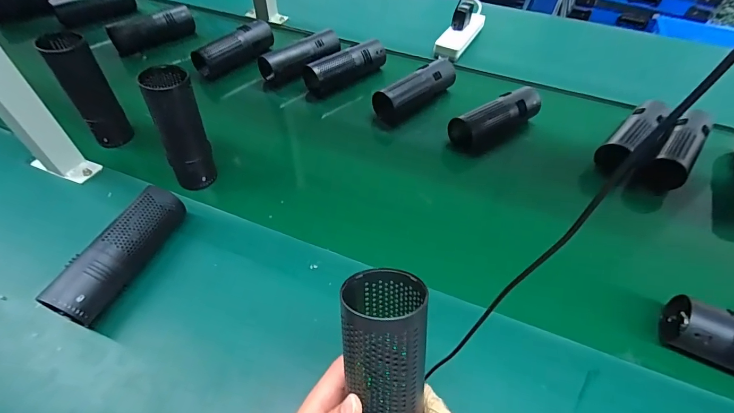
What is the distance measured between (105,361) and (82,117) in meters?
0.36

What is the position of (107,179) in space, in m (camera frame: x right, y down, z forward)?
(-0.375, -0.039, 0.533)

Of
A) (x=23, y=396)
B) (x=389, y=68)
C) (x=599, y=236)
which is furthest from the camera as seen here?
(x=389, y=68)

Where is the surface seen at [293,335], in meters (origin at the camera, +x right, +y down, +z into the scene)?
(-0.082, 0.143, 0.411)

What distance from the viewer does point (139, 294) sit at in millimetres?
409

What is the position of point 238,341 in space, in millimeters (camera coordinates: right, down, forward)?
(-137, 144, 395)

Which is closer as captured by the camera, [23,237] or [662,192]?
[23,237]

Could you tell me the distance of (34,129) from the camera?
18.86 inches

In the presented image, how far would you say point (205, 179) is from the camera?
525 mm

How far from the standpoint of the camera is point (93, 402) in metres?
0.35

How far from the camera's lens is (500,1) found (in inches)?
41.43

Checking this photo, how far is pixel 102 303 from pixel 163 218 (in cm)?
11.1

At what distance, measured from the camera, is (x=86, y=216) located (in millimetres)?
480

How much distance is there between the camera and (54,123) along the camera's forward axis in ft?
1.63

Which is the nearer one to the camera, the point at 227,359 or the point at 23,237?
the point at 227,359

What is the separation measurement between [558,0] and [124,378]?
2521 mm

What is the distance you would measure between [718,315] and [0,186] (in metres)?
0.89

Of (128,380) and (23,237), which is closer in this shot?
(128,380)

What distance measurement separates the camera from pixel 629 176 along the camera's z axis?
59.8cm

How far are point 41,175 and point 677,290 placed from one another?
0.98 metres

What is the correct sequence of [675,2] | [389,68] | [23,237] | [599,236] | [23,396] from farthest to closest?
[675,2] → [389,68] → [599,236] → [23,237] → [23,396]

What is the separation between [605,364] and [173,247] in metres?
0.50

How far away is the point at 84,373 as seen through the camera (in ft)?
1.18
